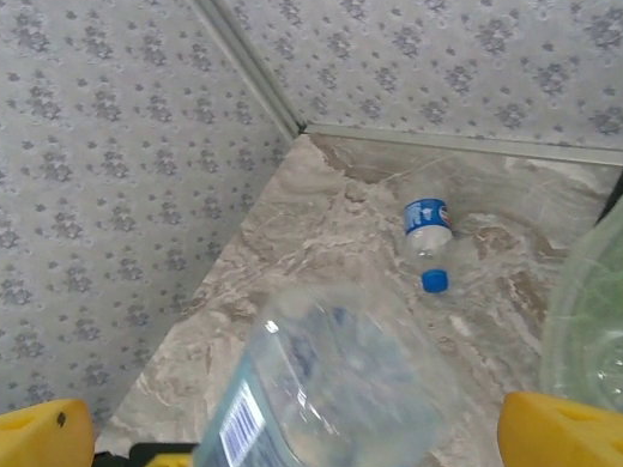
How far away from the viewer does the spot at pixel (560, 434) sit? A rough figure will do.
Answer: 3 inches
How far away from the viewer does the spot at pixel (564, 95) sit? A rough figure will do.
Answer: 23 inches
How far away from the viewer does the spot at pixel (498, 388) sit? A rough figure will do.
Answer: 20 inches
